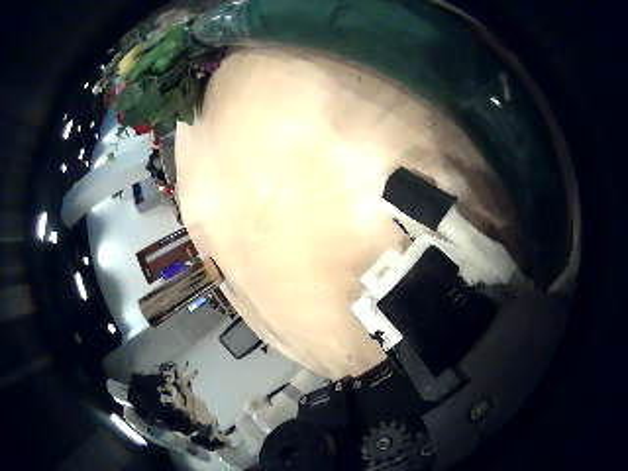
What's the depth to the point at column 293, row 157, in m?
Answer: 0.089
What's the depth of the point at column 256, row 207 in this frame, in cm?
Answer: 13.7
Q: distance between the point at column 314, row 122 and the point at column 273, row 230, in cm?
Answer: 9.4
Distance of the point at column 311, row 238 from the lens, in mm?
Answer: 109
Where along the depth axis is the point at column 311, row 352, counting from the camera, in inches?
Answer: 9.4
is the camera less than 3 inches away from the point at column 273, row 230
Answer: no
